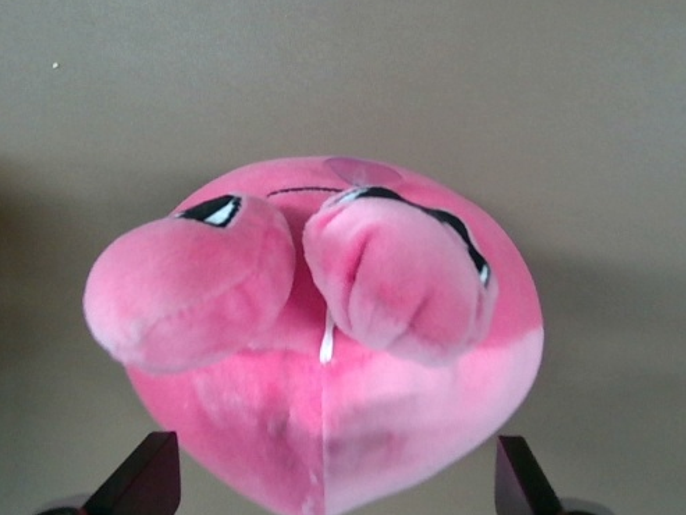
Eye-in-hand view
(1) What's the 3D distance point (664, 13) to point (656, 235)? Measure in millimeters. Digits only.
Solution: 118
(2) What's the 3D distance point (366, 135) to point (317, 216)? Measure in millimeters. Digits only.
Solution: 164
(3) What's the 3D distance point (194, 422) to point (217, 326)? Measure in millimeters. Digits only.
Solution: 78
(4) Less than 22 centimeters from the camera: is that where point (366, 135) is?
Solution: No
